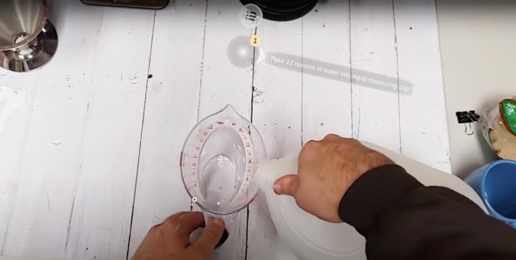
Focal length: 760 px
> Estimate how far from the lens the measuring cup handle at x=226, y=223 is.
about 1008 millimeters
> Can you tell how far pixel x=26, y=180 is from the camera?
about 1030 millimeters
> How far is the glass liquid measuring cup at x=222, y=164 to the measuring cup handle at x=226, y=223?
about 80 millimeters
> Under 720 millimeters from the camera, pixel x=496, y=199?
no
